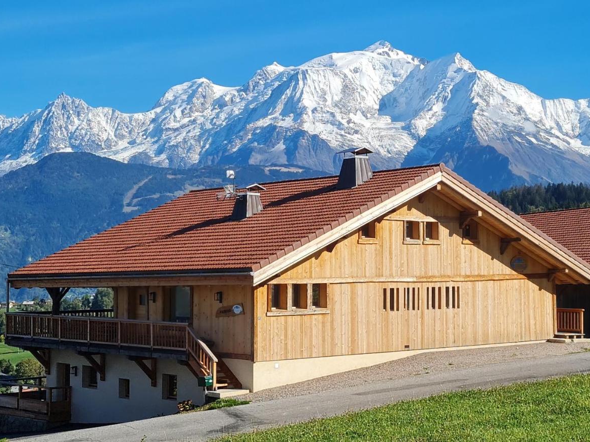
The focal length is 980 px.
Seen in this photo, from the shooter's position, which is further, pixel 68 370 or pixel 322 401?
pixel 68 370

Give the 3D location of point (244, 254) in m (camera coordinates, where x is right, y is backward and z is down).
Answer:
(-1.27, -24.45, 0.84)

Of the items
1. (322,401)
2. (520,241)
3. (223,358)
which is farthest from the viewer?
(520,241)

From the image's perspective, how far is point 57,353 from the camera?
31.8 metres

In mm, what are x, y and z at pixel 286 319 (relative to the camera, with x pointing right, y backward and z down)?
(-211, -24785, 2498)

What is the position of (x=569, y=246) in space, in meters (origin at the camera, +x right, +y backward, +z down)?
(10.04, -35.77, 0.93)

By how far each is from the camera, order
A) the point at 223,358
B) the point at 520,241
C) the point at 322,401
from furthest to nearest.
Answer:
the point at 520,241 → the point at 223,358 → the point at 322,401

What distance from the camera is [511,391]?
746 inches

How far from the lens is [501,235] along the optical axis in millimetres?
30248

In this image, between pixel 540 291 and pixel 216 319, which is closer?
pixel 216 319

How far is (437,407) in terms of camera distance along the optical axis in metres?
17.8

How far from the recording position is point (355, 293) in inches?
1040

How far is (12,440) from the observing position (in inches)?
829

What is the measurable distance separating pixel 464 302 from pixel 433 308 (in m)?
1.25

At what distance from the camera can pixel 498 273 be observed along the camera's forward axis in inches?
1185

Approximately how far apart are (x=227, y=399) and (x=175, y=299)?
5.25 meters

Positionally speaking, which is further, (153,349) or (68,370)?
(68,370)

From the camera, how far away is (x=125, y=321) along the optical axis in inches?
1051

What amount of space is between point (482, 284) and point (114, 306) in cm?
1110

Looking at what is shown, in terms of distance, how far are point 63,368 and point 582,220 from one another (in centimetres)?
2014

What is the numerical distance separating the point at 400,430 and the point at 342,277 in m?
10.3

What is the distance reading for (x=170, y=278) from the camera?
2546 cm

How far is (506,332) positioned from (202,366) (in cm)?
1061
